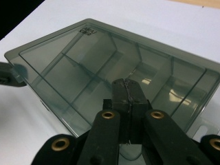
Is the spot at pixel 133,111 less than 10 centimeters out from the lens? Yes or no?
Yes.
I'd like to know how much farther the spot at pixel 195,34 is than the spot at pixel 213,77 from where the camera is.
7.3 centimeters.
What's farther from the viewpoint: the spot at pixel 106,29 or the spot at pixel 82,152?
The spot at pixel 106,29.
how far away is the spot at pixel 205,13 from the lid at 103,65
17.2 centimeters.
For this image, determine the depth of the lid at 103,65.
23.1 centimeters.
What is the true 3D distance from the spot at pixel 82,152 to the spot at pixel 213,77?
14.0 centimeters.
